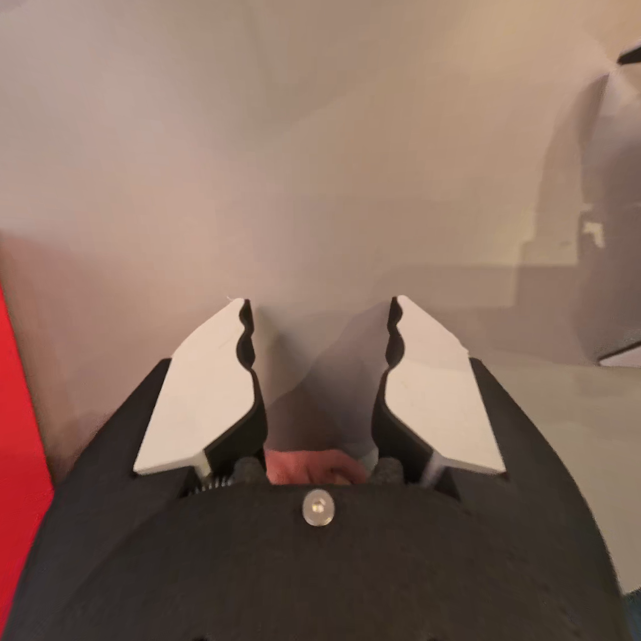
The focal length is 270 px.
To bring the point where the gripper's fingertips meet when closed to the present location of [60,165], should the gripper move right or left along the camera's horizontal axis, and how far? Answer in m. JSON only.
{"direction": "left", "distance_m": 0.166}

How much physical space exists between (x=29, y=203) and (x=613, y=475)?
354 mm

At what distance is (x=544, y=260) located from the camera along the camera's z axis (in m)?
0.139

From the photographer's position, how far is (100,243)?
6.41 inches

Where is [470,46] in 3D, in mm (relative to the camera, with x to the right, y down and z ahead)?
(87, -158, 155)

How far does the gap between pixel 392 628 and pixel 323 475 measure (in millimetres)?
106

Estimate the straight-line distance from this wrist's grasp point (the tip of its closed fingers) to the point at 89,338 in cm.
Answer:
13.7

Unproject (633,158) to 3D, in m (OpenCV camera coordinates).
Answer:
(0.163, -0.084, 0.140)

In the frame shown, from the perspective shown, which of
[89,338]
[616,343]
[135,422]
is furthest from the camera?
[89,338]

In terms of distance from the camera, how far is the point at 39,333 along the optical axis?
0.159 meters

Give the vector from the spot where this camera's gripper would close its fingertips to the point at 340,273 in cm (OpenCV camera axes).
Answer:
(1.0, -1.5, 0.5)

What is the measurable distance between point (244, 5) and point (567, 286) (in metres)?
0.256

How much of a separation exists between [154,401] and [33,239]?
17.7 centimetres

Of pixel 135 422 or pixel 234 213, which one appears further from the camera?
pixel 234 213

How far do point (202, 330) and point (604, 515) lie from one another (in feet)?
0.640

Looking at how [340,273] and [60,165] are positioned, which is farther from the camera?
[60,165]

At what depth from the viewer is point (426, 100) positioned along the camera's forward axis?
6.07 inches

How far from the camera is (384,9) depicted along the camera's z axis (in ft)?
0.534

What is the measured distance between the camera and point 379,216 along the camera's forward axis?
0.149 metres

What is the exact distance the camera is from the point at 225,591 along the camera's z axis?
1.57 inches

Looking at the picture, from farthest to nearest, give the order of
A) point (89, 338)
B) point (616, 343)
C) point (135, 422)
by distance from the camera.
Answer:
point (89, 338) → point (616, 343) → point (135, 422)

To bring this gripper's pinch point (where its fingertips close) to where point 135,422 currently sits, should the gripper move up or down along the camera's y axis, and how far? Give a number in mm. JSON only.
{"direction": "down", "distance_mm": 36}

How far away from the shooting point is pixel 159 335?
0.153 m

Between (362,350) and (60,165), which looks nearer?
(362,350)

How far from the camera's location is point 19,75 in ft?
0.597

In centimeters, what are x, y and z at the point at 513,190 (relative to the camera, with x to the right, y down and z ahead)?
(10.3, -6.9, 14.4)

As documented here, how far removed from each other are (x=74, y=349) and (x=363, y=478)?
0.177 metres
